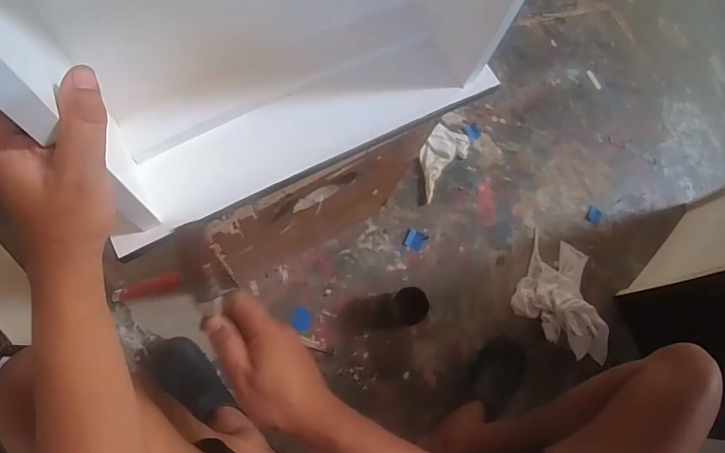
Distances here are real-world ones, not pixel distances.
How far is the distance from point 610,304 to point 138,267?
1.025 metres

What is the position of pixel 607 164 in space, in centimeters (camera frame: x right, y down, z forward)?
(63.6, -15.7, 106.7)

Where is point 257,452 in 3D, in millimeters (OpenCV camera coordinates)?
(-142, 340, 632)

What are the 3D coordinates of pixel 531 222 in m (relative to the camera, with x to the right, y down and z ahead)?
(0.374, -0.012, 0.974)

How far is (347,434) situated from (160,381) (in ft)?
1.888

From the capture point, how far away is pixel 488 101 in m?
1.030

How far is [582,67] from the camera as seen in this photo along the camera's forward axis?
1.148m

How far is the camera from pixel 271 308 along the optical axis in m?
0.844

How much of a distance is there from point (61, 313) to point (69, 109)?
4.75 inches

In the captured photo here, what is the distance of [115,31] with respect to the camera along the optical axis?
0.371 m

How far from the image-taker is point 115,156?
0.373 metres

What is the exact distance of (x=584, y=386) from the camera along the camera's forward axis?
23.27 inches

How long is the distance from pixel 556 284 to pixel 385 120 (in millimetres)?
669

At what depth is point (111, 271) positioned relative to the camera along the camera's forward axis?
779mm

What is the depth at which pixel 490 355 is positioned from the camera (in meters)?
0.863

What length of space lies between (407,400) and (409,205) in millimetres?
370

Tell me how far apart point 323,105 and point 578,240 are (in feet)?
2.556

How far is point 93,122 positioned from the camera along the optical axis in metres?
0.187
